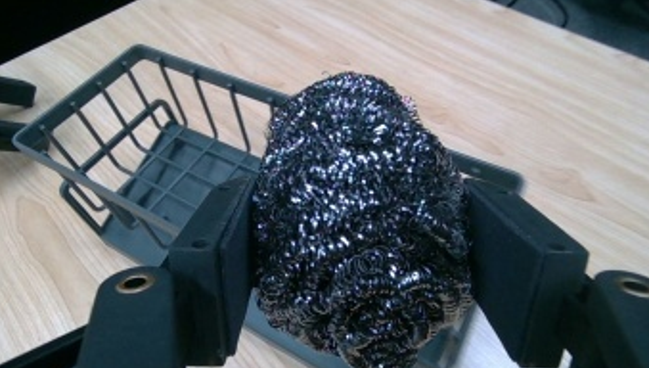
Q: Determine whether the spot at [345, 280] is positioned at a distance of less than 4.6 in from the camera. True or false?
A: True.
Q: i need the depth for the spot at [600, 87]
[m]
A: 0.348 m.
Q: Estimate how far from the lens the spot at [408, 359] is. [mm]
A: 79 mm.
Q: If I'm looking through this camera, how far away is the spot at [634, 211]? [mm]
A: 273 mm.
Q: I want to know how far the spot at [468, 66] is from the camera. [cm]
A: 37.7 cm.
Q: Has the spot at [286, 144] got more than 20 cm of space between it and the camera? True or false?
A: False.
